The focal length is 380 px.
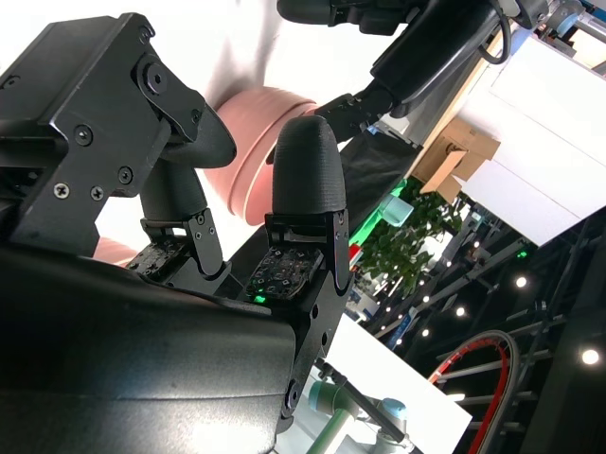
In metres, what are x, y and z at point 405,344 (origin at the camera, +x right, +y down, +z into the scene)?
(1.390, 1.605, 5.194)

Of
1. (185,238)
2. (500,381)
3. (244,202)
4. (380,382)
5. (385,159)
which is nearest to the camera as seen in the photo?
(185,238)

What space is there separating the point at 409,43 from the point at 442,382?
5.576m

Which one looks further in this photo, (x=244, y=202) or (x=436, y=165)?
(x=436, y=165)

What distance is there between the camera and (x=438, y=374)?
5.005 metres

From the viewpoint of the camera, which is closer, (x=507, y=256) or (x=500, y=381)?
(x=500, y=381)

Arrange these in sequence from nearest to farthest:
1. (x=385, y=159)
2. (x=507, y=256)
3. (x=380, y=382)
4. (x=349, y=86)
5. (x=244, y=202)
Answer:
(x=244, y=202)
(x=349, y=86)
(x=385, y=159)
(x=380, y=382)
(x=507, y=256)

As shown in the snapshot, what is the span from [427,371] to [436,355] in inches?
10.31

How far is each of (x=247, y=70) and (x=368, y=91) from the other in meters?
0.113

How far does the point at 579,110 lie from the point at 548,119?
0.134 m

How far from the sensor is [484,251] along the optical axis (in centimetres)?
476.3

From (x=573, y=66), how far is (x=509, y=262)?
3.504 m

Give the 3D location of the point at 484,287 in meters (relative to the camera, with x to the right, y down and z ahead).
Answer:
(2.324, 0.749, 4.846)

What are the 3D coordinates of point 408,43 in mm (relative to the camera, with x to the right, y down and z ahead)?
(67, -122, 243)

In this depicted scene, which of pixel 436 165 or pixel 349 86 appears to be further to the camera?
pixel 436 165

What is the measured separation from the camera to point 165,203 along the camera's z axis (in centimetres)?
12.7

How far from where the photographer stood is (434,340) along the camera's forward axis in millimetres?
5070

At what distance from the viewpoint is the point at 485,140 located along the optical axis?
2154mm

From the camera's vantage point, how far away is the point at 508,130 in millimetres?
2075

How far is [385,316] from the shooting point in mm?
5255

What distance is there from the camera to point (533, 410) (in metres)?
3.581

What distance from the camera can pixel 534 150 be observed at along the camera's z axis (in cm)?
207.0

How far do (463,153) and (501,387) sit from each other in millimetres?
2952
